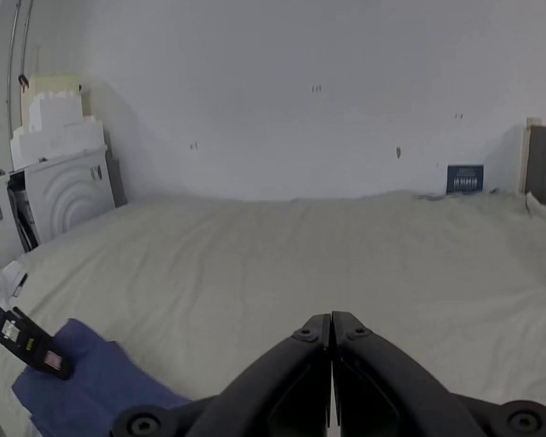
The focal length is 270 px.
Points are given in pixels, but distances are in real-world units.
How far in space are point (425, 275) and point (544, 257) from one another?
0.311m

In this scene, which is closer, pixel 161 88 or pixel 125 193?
pixel 161 88

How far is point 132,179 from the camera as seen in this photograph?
153.4 centimetres

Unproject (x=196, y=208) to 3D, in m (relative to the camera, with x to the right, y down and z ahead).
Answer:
(-0.339, -0.041, 1.159)

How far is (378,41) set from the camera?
863 millimetres

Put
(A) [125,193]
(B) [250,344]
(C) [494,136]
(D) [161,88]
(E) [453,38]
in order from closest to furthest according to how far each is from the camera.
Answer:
(B) [250,344]
(E) [453,38]
(C) [494,136]
(D) [161,88]
(A) [125,193]

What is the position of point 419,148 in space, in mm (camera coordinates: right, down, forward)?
(599, -292, 965)

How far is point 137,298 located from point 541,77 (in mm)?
1664

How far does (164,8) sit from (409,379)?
1.685 m

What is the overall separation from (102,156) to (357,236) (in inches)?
57.21

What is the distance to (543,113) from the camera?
0.687 meters

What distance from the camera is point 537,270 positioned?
1.187ft

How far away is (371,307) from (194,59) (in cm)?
130.1

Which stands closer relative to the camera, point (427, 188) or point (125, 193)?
point (427, 188)

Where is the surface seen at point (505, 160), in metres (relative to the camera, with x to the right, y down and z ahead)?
(0.999, -0.248, 0.836)

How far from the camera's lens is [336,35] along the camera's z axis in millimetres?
911

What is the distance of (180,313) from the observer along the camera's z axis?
501 mm

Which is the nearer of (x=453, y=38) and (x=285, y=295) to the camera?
(x=285, y=295)

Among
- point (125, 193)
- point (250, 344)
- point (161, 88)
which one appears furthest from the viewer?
point (125, 193)

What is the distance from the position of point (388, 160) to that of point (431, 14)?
67.5 centimetres

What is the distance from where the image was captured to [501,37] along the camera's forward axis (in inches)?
25.60

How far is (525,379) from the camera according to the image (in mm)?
204

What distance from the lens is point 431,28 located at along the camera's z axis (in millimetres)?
763
